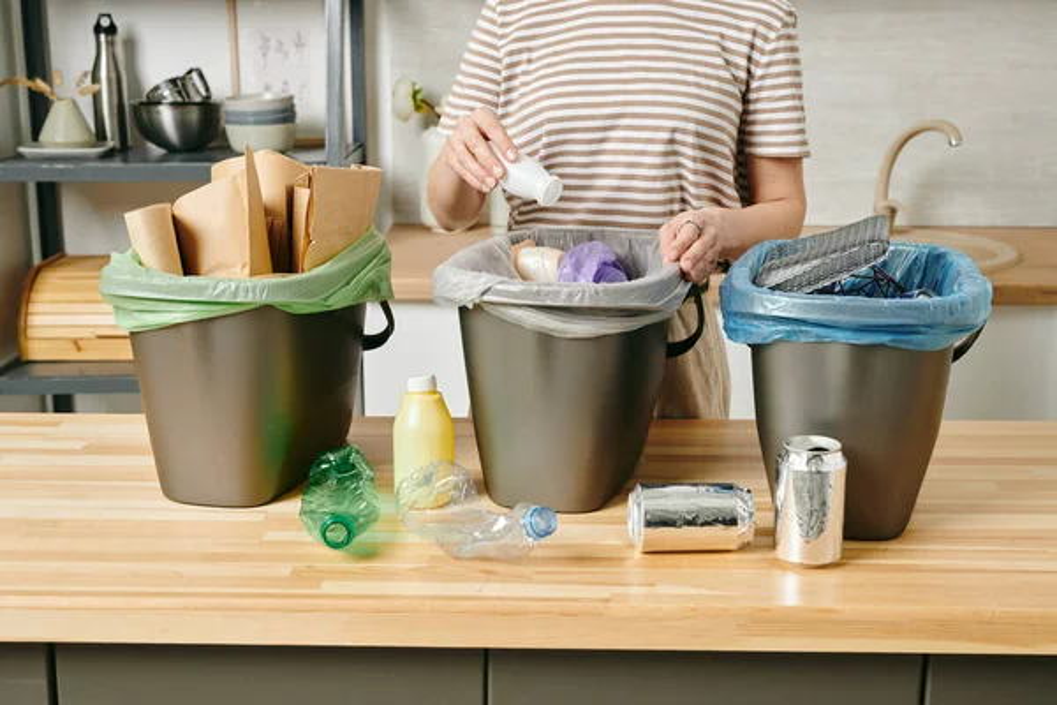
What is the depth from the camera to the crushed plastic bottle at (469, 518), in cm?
120.2
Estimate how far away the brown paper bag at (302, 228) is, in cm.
129.4
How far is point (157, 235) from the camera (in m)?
1.22
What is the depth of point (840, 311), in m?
1.13
